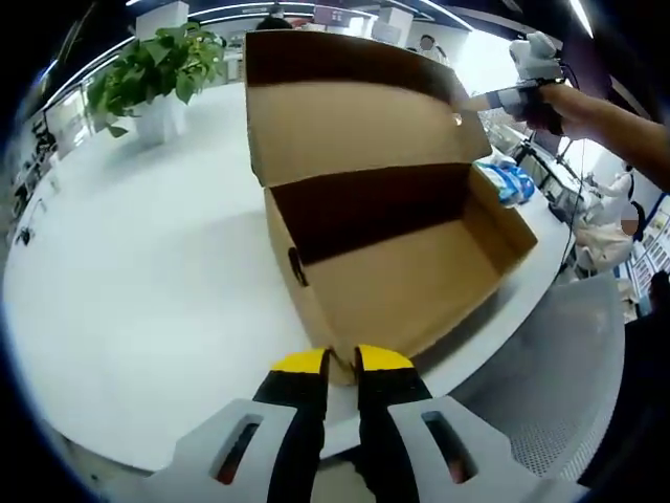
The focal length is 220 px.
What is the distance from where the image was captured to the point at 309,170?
0.181 metres

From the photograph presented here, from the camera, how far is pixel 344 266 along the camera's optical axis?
0.239 metres

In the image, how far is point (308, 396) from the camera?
0.219 ft

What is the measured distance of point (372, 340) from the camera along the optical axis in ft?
0.644

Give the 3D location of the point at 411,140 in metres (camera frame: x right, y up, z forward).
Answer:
(0.080, 0.127, 0.229)

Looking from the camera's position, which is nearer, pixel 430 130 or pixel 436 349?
pixel 436 349

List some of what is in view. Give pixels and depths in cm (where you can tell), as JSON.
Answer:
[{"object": "brown cardboard shoe box", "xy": [408, 283], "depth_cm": 24.0}, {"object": "mesh chair", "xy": [565, 367]}, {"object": "white table", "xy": [136, 272]}, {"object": "potted plant", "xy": [157, 68]}]

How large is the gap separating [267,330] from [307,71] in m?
0.266

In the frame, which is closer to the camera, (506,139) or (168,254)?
(168,254)

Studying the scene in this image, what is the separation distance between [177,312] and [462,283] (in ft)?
1.095

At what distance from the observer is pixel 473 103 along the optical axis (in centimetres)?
21.7

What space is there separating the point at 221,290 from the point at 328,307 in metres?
0.112

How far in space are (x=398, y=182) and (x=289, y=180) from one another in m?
0.125

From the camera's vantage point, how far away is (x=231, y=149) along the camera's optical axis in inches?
14.00

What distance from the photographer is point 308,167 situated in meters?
0.181

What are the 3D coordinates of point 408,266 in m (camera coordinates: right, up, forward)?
(0.077, -0.020, 0.254)

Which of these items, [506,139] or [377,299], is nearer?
[377,299]

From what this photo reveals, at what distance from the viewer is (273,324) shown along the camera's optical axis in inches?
7.61
